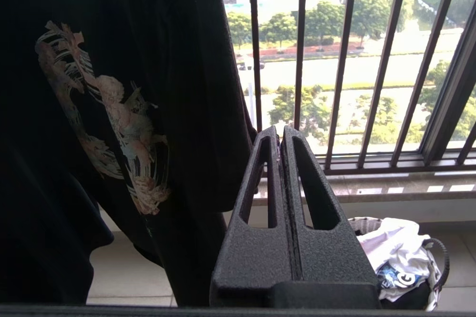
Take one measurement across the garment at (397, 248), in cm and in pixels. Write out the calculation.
Actual size ≈ 21.2 cm
Edges: (386, 218), (412, 289)
Size in the image = √((412 − 386)² + (289 − 218)²) = 76 px
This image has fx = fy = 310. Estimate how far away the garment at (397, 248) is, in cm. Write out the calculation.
Depth = focal length × actual size ÷ size in the image = 310 × 21.2 ÷ 76 = 86.5 cm
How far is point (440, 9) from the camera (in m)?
0.83
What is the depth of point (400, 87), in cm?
100.9
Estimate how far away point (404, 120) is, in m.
1.06
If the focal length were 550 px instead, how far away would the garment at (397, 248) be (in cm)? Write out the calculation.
Depth = focal length × actual size ÷ size in the image = 550 × 21.2 ÷ 76 = 153.4 cm
